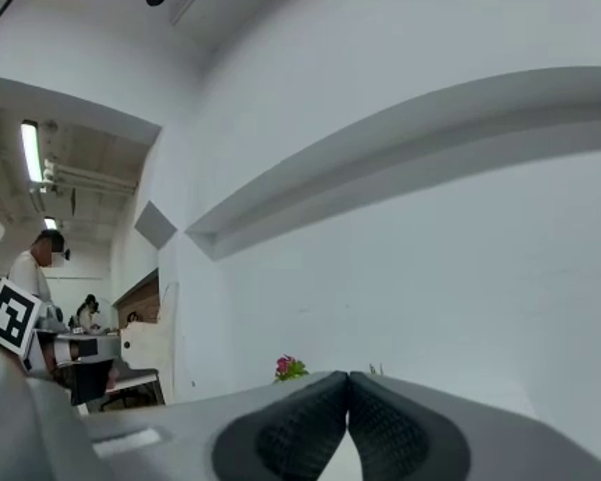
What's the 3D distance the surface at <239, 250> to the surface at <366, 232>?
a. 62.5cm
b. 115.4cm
a
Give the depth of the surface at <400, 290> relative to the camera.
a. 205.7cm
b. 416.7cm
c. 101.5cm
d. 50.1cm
d
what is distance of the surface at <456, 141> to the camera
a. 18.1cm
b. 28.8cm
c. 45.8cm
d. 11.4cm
c
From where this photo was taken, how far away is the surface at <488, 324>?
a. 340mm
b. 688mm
a
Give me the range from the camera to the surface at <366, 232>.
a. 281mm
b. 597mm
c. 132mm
b
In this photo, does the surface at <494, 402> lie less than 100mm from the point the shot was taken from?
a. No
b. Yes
a
